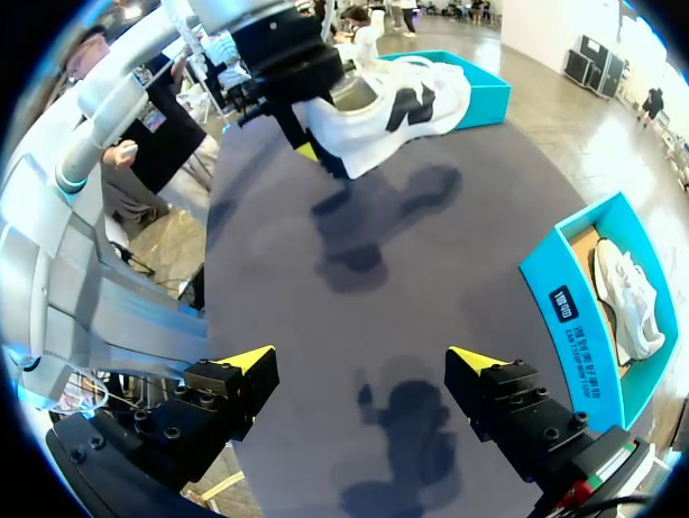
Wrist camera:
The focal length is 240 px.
Of point (346, 435) and point (394, 197), the camera is farther from point (394, 197).
From the camera's viewpoint, the closer of point (474, 174) and point (342, 390) is point (342, 390).
Point (474, 88) sits 16.3 in from the camera.
Point (474, 174) and point (524, 163) sit about 6.9 in from each other.
The scene depth at point (236, 112) is 111.0 in.
